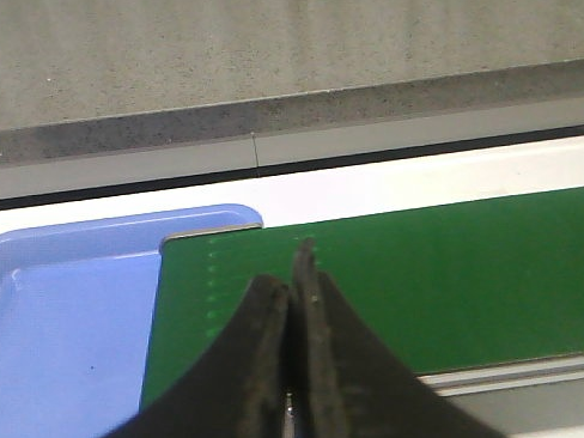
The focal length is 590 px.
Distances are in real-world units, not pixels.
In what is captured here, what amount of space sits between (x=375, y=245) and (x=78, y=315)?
0.833 feet

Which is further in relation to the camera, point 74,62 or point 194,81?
point 74,62

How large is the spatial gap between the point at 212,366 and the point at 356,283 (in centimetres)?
32.5

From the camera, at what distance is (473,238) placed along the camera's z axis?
426mm

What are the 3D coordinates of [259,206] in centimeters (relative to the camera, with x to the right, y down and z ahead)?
(-3.4, -1.3, 59.7)

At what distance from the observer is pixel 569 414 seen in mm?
381

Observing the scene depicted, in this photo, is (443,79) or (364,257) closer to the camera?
(364,257)

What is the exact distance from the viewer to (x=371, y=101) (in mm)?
592

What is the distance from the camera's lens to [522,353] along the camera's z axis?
1.141ft

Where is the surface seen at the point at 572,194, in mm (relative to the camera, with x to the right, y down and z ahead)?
(215, -19, 453)

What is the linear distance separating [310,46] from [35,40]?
0.377 m

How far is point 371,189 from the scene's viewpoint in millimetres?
602

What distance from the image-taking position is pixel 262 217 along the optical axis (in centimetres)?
58.2

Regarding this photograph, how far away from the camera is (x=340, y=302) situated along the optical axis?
102 millimetres

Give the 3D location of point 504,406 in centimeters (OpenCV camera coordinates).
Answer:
(12.9, 11.3, 36.9)

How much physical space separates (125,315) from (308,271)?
1.332 ft

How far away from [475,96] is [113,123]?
0.369 meters

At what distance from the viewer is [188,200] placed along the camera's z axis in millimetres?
615

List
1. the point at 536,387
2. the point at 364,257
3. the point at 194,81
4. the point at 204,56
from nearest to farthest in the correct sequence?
the point at 536,387 < the point at 364,257 < the point at 194,81 < the point at 204,56

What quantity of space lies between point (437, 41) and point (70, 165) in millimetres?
422

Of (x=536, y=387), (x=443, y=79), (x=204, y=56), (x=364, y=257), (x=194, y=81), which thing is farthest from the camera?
(x=204, y=56)

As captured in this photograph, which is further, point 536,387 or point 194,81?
point 194,81

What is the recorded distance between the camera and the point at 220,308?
39.8 centimetres
